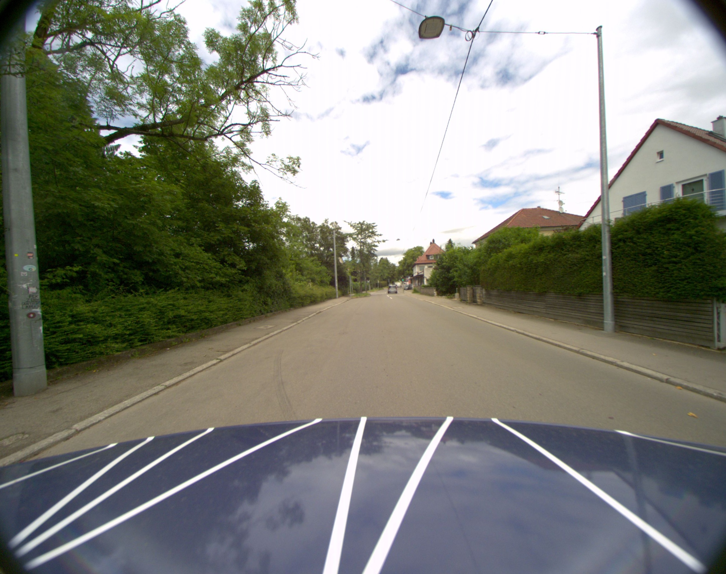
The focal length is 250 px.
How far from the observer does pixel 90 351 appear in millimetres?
5183

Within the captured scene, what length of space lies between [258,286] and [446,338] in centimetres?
899

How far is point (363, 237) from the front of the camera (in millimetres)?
40084

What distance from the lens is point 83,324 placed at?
5.00 m

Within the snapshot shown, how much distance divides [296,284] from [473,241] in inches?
1162

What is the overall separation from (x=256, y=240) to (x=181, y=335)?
205 inches

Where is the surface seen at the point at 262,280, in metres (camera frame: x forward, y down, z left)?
(12.39, -0.46, 4.97)

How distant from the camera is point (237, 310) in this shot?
34.2ft

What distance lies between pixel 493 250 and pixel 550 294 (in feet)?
20.9

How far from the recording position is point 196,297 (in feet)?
27.0

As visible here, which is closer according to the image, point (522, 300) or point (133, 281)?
point (133, 281)

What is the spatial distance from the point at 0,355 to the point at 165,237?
16.0ft

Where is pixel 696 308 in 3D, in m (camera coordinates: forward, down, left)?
(5.15, 0.38, -6.71)

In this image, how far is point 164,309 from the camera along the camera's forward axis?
6.73m

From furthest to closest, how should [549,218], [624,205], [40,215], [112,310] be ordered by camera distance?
1. [549,218]
2. [624,205]
3. [112,310]
4. [40,215]

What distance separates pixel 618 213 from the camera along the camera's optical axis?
53.6 ft

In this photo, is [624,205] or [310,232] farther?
[310,232]

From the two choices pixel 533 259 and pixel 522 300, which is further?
pixel 522 300

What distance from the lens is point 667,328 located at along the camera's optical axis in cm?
566

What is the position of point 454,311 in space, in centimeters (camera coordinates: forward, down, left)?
(1483, 124, -524)

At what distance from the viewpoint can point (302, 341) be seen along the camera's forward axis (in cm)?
813

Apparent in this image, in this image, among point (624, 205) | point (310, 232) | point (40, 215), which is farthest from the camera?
point (310, 232)

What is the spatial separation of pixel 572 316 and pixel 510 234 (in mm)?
6617
